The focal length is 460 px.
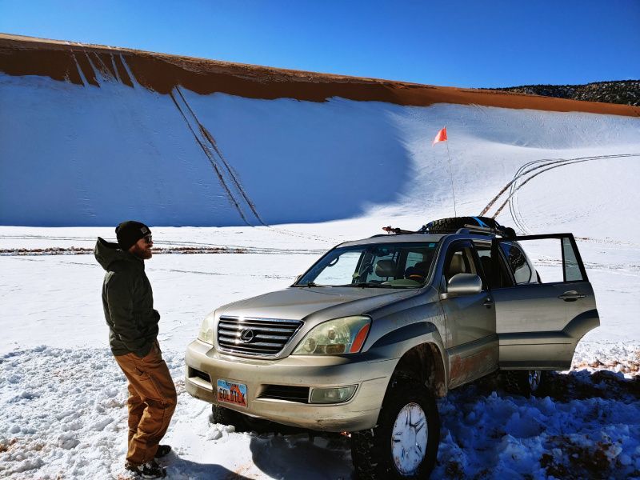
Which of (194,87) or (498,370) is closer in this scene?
(498,370)

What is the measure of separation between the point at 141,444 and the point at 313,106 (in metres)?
42.6

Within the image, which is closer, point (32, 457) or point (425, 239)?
point (32, 457)

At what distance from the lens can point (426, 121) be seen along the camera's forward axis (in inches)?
1801

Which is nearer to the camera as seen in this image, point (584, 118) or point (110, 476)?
point (110, 476)

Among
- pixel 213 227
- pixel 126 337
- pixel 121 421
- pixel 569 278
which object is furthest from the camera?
pixel 213 227

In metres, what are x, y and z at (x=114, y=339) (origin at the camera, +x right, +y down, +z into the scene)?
(-1.40, 0.67, 3.12)

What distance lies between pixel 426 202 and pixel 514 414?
27491 millimetres

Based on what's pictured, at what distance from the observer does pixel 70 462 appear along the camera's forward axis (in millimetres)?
3256

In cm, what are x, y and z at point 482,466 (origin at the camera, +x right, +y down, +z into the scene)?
(113, 157, 321)

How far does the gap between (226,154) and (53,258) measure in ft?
68.6

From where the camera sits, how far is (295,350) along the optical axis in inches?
112

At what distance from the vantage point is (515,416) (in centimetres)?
384

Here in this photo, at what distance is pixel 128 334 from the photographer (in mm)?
3012

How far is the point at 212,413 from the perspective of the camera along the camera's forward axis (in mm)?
3762

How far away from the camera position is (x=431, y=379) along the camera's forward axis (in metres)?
3.37

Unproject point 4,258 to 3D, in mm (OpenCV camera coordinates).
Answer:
(-9187, 547, 13398)

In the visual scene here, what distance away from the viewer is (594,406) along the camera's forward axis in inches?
161

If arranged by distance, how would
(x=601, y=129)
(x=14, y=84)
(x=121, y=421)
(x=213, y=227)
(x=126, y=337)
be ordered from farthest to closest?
(x=601, y=129)
(x=14, y=84)
(x=213, y=227)
(x=121, y=421)
(x=126, y=337)

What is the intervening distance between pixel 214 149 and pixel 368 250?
31.5 metres

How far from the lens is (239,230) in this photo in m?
23.7

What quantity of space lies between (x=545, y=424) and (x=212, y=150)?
3254 centimetres

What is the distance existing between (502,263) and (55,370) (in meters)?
4.83
